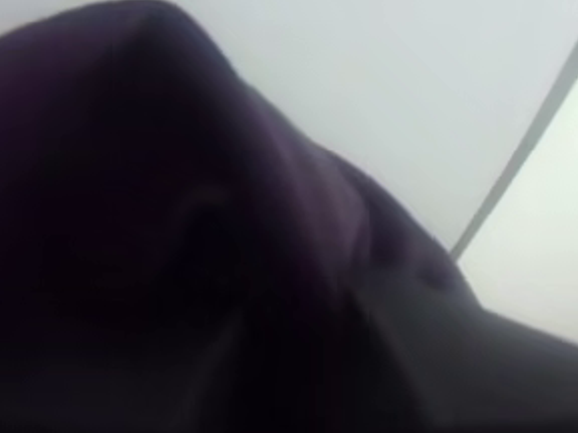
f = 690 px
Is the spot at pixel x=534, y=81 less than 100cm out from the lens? Yes
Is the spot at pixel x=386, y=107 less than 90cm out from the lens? Yes
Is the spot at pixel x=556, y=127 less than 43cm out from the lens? No
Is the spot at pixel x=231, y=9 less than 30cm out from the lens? No
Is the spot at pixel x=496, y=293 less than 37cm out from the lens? No
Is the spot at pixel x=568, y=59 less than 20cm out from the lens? No
